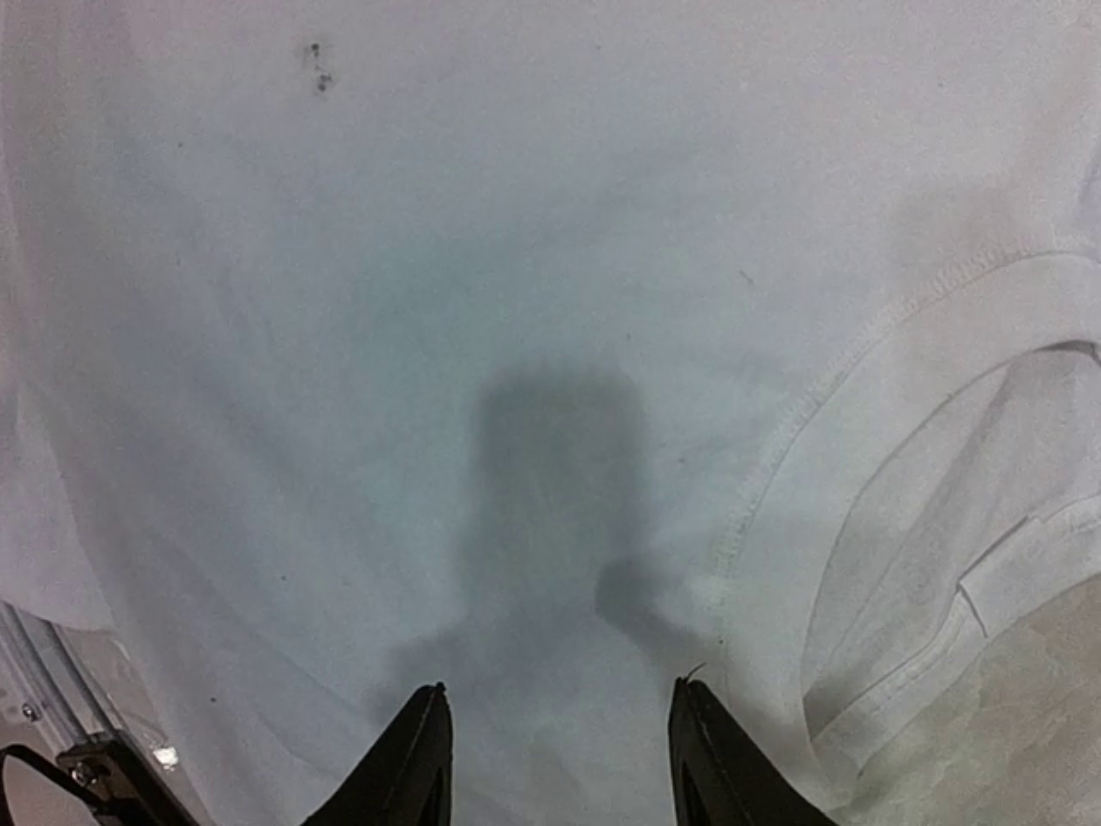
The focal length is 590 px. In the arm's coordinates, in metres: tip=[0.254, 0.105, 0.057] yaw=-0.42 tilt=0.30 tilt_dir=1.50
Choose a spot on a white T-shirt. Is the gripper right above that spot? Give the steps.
White T-shirt: pixel (541, 357)
Going straight down, the gripper lands at: (579, 588)
Gap right in the picture ≈ -0.009 m
Gap up in the picture ≈ 0.059 m
Picture right, in the arm's axes = (cos(yaw), sin(yaw)) = (cos(-0.42), sin(-0.42)) = (0.913, -0.408)
Picture up, in the arm's axes = (-sin(yaw), cos(yaw)) = (0.408, 0.913)
Move = gap right * picture right + gap up * picture up = -0.009 * (0.913, -0.408) + 0.059 * (0.408, 0.913) = (0.016, 0.058) m
New position = tip + move = (0.254, 0.105) + (0.016, 0.058) = (0.270, 0.163) m
Distance to move = sqrt(0.016^2 + 0.058^2) = 0.060 m
Lined up (within 0.02 m)? 0.060 >= 0.02, so no
